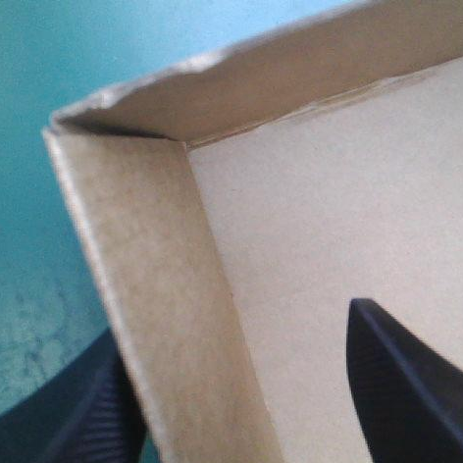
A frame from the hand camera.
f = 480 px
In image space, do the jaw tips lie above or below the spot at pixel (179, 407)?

In the picture, the jaw tips are above the spot at pixel (179, 407).

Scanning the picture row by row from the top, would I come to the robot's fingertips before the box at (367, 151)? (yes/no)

No.

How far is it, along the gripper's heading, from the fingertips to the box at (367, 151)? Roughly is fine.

That'd be 9 cm.

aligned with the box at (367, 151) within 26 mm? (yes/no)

No.

